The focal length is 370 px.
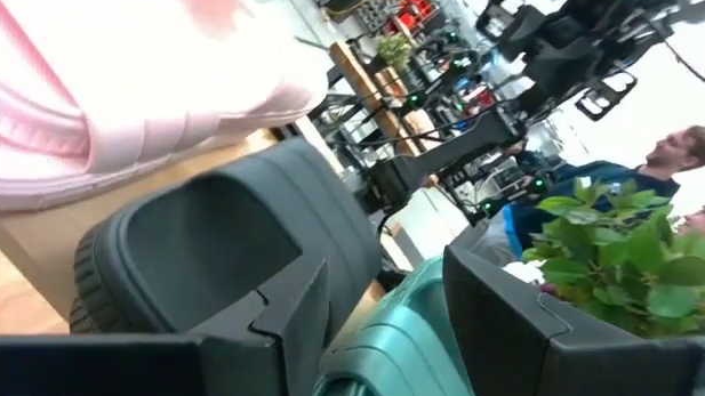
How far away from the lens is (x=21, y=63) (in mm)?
143

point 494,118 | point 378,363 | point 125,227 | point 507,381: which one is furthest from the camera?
point 494,118

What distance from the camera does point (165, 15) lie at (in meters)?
0.211

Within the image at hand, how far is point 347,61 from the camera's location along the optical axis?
1.808m

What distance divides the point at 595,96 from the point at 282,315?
463 millimetres

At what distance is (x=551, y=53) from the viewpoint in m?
0.401

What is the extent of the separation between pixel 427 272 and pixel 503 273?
230mm

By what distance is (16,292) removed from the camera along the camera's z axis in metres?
0.268

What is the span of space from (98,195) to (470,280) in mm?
188

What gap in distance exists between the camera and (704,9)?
193.5cm

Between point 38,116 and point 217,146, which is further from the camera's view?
point 217,146

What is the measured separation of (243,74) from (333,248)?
5.26 inches

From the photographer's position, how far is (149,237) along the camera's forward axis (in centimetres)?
12.0

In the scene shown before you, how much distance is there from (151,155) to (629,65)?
0.468 meters

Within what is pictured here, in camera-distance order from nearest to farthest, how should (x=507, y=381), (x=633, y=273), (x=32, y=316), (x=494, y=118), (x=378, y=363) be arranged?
(x=507, y=381) < (x=378, y=363) < (x=32, y=316) < (x=633, y=273) < (x=494, y=118)

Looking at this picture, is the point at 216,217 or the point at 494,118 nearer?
the point at 216,217

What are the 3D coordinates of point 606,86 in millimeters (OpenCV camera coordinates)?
(282, -124, 401)

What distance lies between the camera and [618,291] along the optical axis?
35.6 cm

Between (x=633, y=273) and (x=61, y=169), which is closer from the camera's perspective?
(x=61, y=169)

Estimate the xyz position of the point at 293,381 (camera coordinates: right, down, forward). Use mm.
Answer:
(-10, 32, 65)

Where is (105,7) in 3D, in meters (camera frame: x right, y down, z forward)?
(-0.120, -0.093, 0.181)

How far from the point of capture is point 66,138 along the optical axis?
0.151 metres

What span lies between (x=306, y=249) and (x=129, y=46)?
130mm
